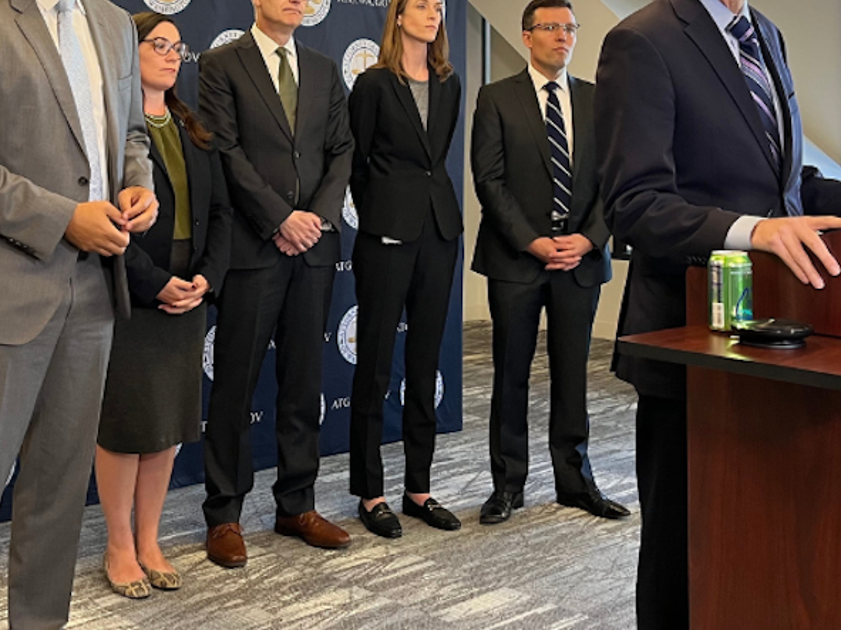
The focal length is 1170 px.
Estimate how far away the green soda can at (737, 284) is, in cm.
169.4
